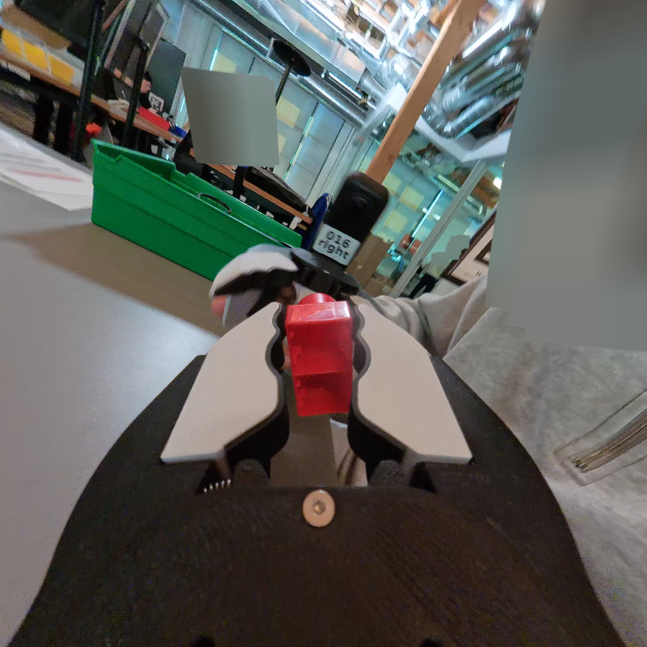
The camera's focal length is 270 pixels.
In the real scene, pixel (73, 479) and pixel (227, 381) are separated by 12.7 centimetres, point to point.
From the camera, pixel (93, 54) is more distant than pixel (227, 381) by 70.1 centimetres.
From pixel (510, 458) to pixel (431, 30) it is 443.8 centimetres.
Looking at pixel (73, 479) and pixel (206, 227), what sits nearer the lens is pixel (73, 479).
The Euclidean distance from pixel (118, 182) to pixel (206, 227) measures 11.5 centimetres.
